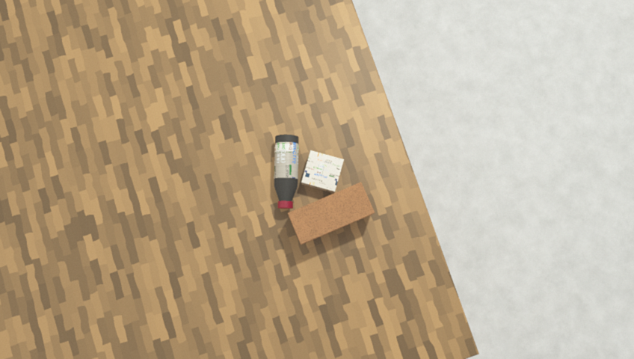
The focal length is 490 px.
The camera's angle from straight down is 7 degrees.
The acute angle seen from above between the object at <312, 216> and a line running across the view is 23 degrees.
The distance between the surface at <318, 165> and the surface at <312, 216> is 10.9 cm.
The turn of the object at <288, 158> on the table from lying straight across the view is 89 degrees.
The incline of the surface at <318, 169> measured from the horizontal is 0 degrees.
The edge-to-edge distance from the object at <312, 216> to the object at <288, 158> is 0.8 cm.
